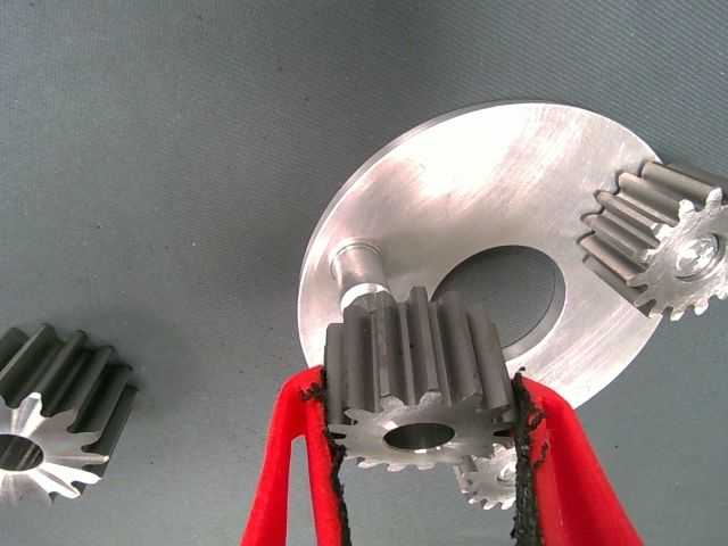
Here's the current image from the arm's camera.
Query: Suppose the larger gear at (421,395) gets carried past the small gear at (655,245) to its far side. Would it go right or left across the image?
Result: Right
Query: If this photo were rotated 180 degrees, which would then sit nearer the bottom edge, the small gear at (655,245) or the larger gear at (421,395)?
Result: The small gear
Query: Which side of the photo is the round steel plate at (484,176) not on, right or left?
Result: Left
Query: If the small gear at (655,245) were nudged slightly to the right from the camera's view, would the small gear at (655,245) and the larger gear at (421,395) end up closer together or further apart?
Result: Further apart
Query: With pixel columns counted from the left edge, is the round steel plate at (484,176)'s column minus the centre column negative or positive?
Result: Positive
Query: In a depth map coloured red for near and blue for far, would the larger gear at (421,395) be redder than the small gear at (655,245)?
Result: Yes
